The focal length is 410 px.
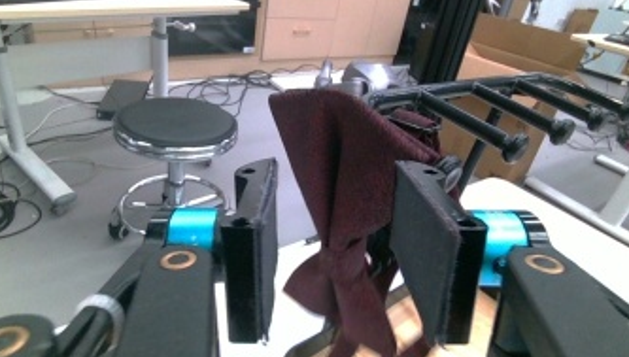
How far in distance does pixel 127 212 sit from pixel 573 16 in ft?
16.178

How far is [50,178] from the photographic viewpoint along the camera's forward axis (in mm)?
1295

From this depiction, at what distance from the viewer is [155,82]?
1688 mm

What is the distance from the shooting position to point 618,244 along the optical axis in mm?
485

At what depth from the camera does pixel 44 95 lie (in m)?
1.941

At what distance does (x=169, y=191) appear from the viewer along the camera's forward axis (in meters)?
1.219

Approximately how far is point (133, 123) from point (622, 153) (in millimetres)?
2824

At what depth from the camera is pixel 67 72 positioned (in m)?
1.472

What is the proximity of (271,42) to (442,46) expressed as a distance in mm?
1657

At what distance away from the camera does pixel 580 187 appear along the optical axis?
2070 millimetres

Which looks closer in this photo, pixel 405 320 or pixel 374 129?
pixel 374 129

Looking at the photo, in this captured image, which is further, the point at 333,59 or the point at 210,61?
the point at 333,59

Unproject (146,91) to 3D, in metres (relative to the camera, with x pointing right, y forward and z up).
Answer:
(-0.876, 2.078, 0.453)

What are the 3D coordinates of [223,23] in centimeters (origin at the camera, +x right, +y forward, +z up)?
(-56.6, 250.5, 96.5)

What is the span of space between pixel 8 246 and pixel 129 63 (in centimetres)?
86.3

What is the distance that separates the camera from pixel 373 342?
17.0 cm

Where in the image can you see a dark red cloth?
[350, 195]

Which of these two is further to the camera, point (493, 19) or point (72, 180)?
point (493, 19)
